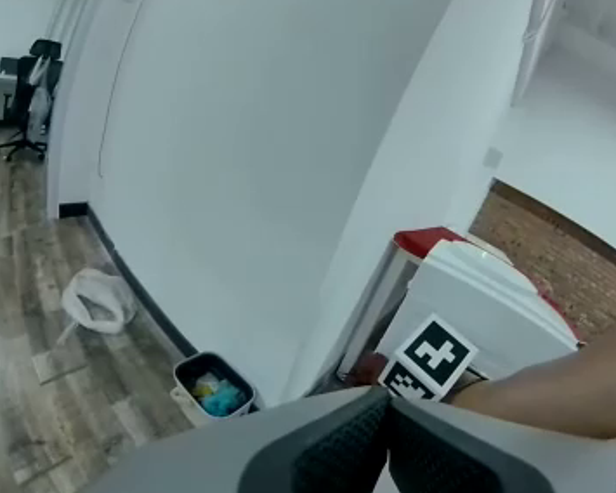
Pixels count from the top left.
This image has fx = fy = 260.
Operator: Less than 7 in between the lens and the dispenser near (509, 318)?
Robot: nope
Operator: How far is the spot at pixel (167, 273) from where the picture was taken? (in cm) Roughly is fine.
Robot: 102 cm
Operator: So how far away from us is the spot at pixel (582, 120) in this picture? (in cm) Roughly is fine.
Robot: 159 cm
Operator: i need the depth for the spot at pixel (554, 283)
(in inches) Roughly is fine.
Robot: 78 in
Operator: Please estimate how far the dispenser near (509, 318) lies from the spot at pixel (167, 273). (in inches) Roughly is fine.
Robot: 44 in
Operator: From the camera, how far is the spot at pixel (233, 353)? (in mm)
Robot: 833 mm
